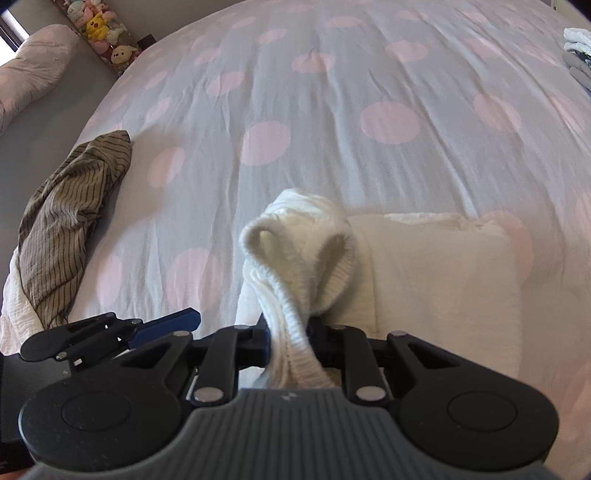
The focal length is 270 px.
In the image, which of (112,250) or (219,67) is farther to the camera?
(219,67)

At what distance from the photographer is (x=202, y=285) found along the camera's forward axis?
0.260 meters

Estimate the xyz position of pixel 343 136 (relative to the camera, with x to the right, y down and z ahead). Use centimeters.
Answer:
(5.6, -12.2, 28.1)

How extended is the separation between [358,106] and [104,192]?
1.271 feet

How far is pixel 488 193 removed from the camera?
0.211 meters

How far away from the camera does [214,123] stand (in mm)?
356

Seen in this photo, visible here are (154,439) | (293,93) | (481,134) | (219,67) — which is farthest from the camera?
(219,67)

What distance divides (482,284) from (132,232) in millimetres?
381

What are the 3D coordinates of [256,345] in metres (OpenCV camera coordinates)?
(-0.012, 0.034, 0.093)

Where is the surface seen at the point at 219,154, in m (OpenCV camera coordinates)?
(-0.089, -0.118, 0.325)

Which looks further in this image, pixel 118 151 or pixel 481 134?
pixel 118 151

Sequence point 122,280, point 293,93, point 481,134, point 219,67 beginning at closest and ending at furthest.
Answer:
1. point 481,134
2. point 122,280
3. point 293,93
4. point 219,67

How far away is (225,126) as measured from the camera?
345mm

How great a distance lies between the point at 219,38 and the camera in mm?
523

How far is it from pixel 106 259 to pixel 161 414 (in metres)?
0.359

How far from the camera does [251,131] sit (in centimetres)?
32.5

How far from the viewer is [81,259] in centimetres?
32.3

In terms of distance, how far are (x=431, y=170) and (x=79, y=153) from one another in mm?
535

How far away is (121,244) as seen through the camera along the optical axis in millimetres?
322

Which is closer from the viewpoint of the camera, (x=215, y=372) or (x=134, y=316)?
(x=215, y=372)

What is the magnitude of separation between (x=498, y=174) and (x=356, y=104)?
182 mm

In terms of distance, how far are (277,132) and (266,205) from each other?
10.3 centimetres

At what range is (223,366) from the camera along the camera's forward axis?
6.9cm
